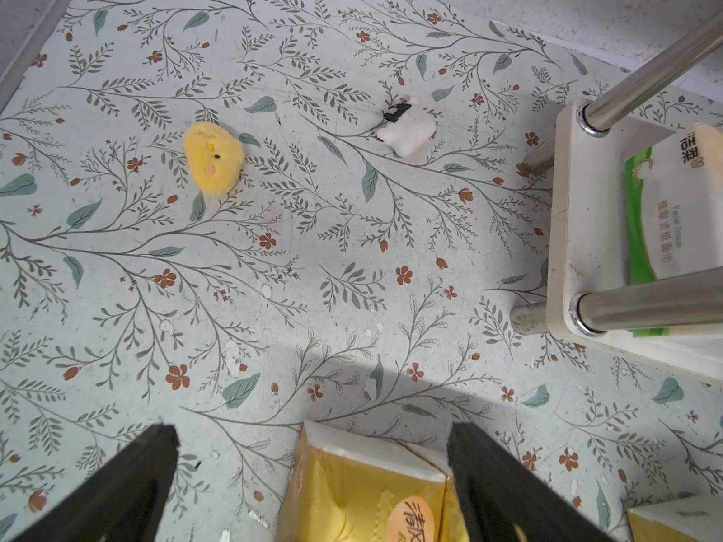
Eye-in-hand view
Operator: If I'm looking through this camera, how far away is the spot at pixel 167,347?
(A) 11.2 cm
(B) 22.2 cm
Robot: (B)
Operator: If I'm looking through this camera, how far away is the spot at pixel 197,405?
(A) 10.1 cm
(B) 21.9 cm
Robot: (B)
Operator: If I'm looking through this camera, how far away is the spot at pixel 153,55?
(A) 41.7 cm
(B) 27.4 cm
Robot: (B)
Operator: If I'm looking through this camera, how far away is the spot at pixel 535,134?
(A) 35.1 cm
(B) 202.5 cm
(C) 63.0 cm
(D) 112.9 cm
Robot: (A)
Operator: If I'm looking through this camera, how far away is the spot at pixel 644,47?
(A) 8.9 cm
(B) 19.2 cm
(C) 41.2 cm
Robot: (C)
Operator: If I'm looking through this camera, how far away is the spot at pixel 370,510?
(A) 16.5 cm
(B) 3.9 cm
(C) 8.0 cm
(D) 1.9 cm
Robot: (A)
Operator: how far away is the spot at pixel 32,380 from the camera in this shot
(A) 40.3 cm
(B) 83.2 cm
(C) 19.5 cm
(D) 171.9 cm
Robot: (C)
